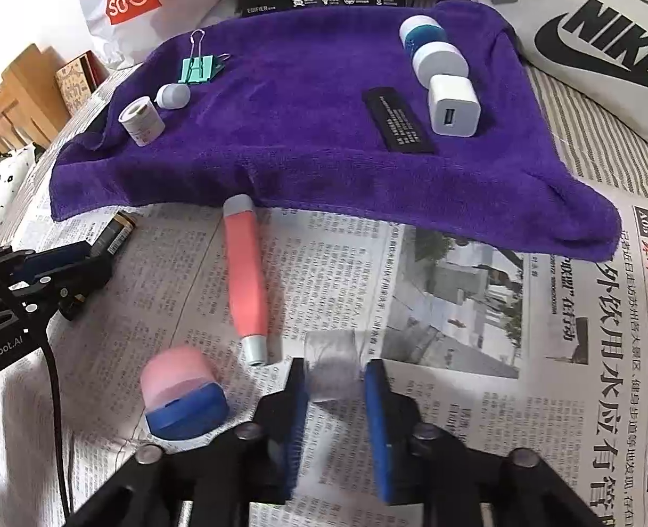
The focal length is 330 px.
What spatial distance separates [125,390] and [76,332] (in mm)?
62

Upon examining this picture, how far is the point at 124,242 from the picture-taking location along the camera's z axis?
18.5 cm

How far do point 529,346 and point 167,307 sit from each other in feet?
0.568

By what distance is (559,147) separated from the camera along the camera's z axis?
16.6cm

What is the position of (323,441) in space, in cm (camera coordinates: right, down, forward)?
(-0.1, 6.8, 11.3)

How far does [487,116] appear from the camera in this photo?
6.87 inches

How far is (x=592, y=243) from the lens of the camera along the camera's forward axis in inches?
4.63

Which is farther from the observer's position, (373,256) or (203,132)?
(203,132)

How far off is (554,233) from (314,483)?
145mm

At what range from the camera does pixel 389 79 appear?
0.682 feet

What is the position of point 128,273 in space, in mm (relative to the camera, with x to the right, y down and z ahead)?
(-117, 4, 171)

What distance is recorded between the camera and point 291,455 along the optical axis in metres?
0.071

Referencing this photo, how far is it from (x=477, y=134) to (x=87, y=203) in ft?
0.916

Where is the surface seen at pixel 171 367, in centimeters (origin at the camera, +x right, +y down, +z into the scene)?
(-6.4, 4.2, 12.0)

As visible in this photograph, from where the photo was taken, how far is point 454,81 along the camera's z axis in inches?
6.23

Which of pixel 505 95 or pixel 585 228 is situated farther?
pixel 505 95

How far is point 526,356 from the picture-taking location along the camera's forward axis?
0.114m

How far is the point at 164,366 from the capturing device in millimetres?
120

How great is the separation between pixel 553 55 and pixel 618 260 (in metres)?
0.183

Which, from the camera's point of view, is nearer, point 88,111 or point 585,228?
point 585,228

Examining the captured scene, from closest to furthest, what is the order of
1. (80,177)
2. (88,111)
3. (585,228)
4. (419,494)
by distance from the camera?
(419,494) → (585,228) → (80,177) → (88,111)

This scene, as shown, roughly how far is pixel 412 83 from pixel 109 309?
9.67 inches

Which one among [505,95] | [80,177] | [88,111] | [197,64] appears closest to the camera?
[505,95]
